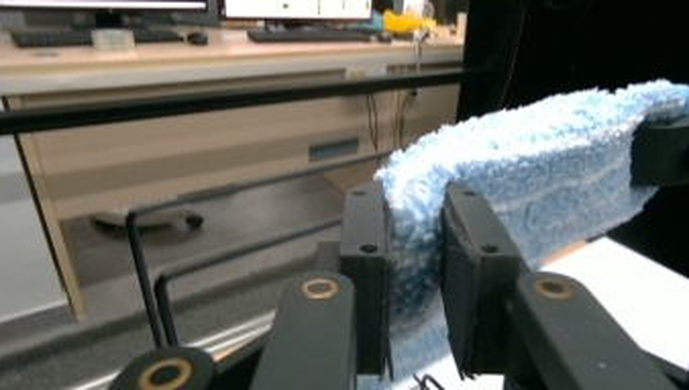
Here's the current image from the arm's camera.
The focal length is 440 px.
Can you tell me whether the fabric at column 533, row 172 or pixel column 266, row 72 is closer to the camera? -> the fabric at column 533, row 172
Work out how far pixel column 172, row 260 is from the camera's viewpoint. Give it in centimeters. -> 162.6cm
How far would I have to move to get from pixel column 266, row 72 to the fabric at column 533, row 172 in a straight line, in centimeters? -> 132.5cm
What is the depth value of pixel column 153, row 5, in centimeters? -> 149.2cm
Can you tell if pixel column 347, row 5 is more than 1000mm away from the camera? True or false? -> true
